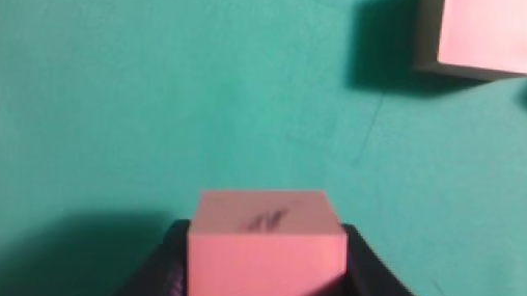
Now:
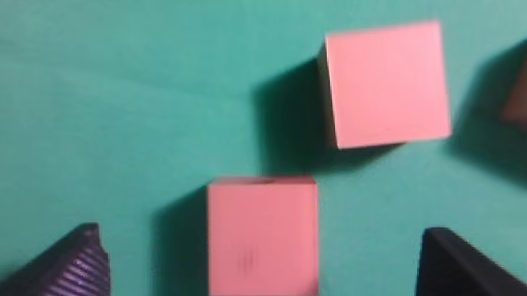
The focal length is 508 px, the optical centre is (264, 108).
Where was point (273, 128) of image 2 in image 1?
[365, 44]
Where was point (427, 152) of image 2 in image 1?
[500, 98]
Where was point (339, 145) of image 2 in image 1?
[440, 60]
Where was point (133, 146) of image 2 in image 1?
[234, 31]
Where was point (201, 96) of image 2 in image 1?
out of view
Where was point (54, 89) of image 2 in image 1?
out of view
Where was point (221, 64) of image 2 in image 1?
out of view
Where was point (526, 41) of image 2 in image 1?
out of view
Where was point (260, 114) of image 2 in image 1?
[357, 29]
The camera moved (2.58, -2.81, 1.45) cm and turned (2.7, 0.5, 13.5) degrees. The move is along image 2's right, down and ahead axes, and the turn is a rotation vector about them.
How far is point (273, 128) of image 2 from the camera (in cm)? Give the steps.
In image 1: (365, 44)
Lens distortion: small
Corrected for the turn = (365, 44) rotated by (-2.7, -0.5, -13.5) degrees = (345, 47)
Disparity in y = 47 - 128 = -81 px
Pixels from centre = 47 - 108 = -61 px
Depth = (focal length * move down - pixels from centre * move ahead) / disparity = (508 * (-2.81) - (-61) * 1.45) / (-81) = (-1427.48 - (-88.45)) / (-81) = -1339.03 / (-81) = 16.5 cm
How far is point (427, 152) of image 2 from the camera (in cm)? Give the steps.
In image 1: (500, 98)
Lens distortion: small
Corrected for the turn = (500, 98) rotated by (-2.7, -0.5, -13.5) degrees = (488, 68)
Disparity in y = 68 - 152 = -84 px
Pixels from centre = 68 - 108 = -40 px
Depth = (focal length * move down - pixels from centre * move ahead) / disparity = (508 * (-2.81) - (-40) * 1.45) / (-84) = (-1427.48 - (-58)) / (-84) = -1369.48 / (-84) = 16.3 cm
